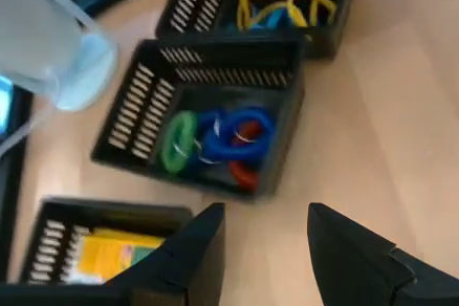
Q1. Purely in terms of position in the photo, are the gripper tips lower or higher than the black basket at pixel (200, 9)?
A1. lower

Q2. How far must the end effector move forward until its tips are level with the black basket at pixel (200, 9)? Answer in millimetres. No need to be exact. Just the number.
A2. 247

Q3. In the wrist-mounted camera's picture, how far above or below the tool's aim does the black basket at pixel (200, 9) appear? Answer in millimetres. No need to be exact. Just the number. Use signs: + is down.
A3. -79

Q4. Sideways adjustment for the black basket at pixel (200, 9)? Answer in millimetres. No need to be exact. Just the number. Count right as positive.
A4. -43

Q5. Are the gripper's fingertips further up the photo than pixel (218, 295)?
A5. yes

